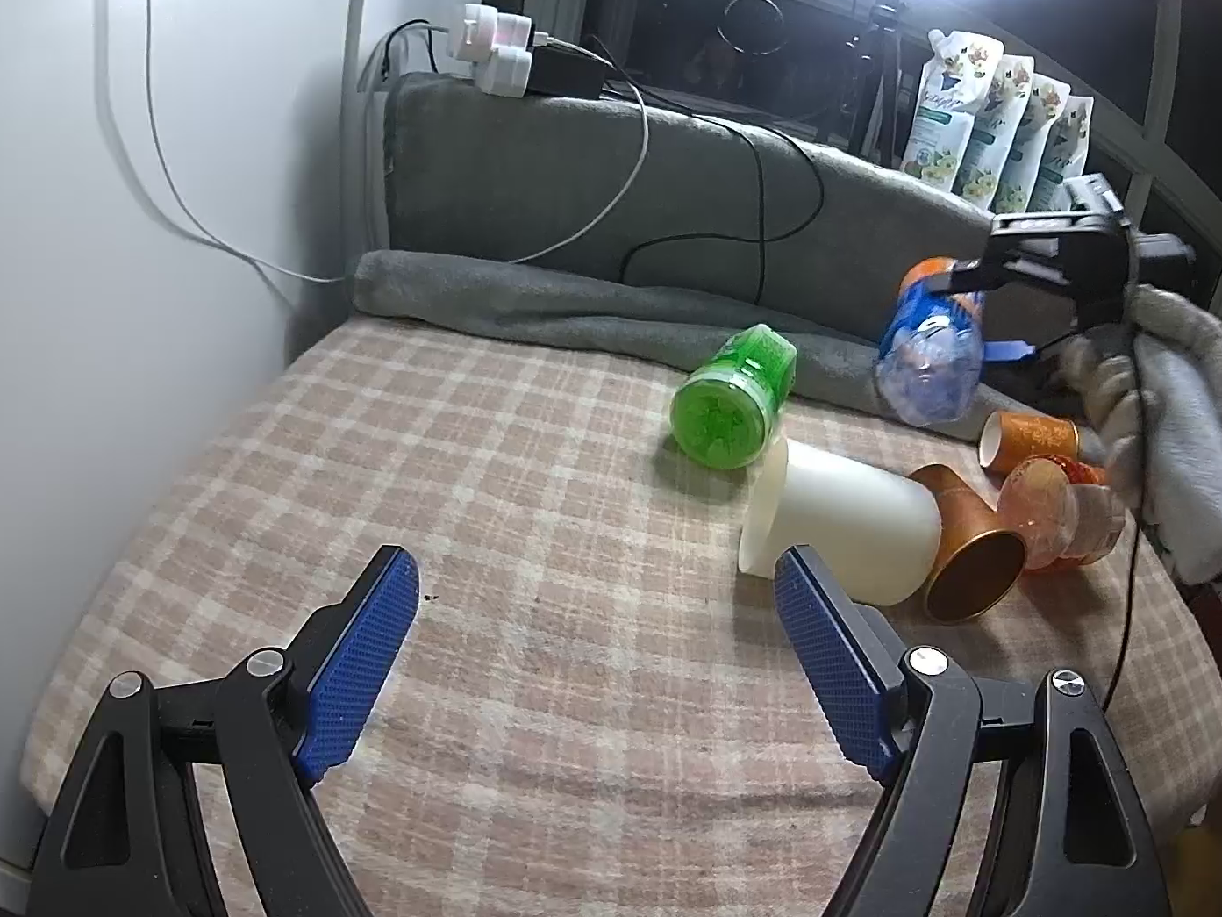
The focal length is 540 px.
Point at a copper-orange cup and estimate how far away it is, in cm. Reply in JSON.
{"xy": [980, 558], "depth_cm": 25.7}
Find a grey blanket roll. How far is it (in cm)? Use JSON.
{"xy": [477, 297], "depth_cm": 42.6}
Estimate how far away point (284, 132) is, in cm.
34.1
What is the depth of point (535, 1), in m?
0.875
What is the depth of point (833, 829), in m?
0.157
